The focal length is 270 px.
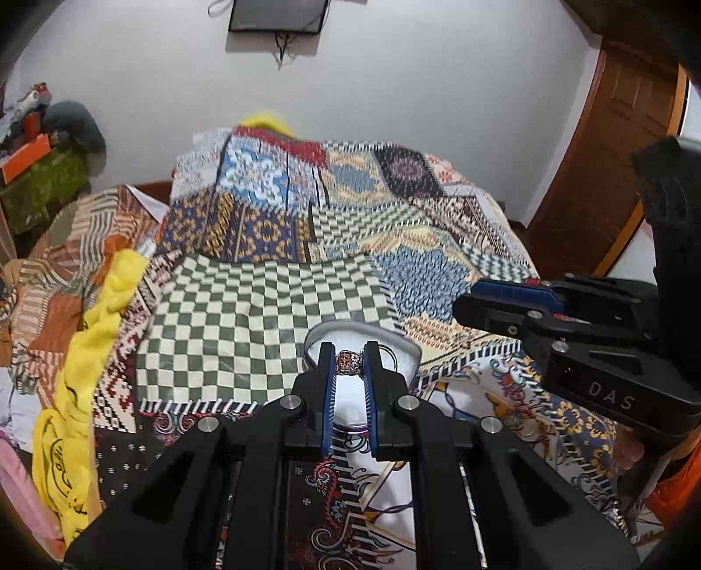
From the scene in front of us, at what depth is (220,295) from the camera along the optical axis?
25.1 centimetres

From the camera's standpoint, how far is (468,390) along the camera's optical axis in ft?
0.66

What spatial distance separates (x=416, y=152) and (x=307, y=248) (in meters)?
0.51

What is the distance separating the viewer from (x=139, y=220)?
0.59m

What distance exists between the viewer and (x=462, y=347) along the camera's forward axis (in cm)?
24.6

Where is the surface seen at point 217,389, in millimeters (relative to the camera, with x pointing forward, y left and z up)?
(193, 112, -89)

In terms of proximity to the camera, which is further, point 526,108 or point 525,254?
point 526,108

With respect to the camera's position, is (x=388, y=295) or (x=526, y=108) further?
(x=526, y=108)

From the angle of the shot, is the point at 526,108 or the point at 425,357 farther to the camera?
the point at 526,108

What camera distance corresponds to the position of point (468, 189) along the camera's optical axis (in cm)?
63.5

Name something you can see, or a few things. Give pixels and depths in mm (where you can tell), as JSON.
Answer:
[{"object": "patchwork quilt", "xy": [272, 280], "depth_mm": 296}, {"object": "wooden door", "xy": [614, 153]}, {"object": "yellow cloth", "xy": [88, 350]}]

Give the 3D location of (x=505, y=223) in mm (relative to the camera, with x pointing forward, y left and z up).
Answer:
(613, -403, 154)

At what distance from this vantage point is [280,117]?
105.6cm

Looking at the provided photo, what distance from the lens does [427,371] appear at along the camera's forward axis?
23.8 cm

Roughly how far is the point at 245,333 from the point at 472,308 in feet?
0.64

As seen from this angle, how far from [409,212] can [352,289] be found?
0.787 feet

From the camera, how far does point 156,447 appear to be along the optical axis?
147 millimetres

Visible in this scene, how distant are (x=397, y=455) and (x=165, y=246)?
398mm
